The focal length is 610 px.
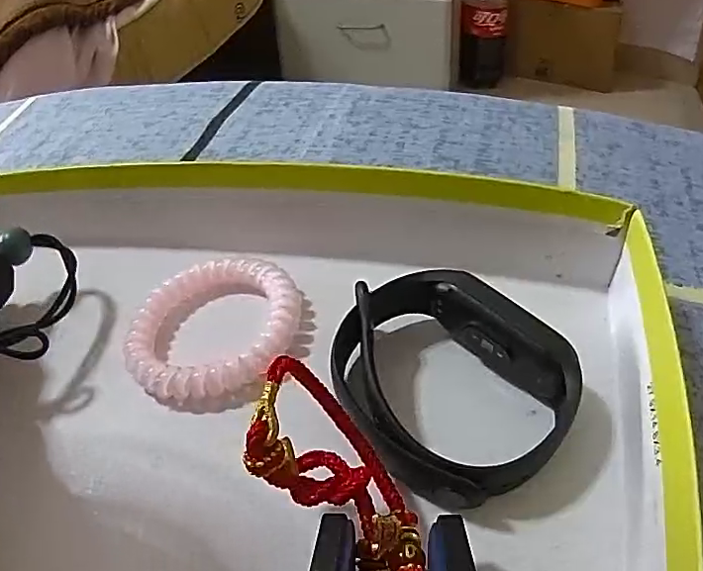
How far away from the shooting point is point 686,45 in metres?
1.40

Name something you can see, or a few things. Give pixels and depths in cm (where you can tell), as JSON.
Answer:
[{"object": "tray", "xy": [652, 351], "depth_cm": 13.4}, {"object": "black band", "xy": [459, 386]}, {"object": "red cord", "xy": [326, 464]}, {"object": "pink coil", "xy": [218, 335], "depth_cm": 17.6}]

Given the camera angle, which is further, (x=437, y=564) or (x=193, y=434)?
(x=193, y=434)

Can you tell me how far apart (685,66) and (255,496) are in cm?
172.4

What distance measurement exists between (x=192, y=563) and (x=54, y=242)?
0.13m

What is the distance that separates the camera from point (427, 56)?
123.6 cm

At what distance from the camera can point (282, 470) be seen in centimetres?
12.0

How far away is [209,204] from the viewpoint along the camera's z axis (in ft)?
0.65

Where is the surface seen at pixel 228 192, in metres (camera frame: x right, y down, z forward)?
(-0.040, -0.031, 0.194)

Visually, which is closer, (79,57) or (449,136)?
(449,136)

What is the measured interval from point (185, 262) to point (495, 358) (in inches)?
4.27

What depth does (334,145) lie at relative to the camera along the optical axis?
247 millimetres

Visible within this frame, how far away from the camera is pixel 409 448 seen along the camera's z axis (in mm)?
128

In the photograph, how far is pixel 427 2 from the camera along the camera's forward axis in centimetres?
114.9

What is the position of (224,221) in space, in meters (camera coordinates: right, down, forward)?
(-0.042, -0.022, 0.200)

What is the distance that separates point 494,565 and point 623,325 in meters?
0.08

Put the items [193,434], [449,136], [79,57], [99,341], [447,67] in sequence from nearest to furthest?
1. [193,434]
2. [99,341]
3. [449,136]
4. [79,57]
5. [447,67]

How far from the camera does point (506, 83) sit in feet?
4.62
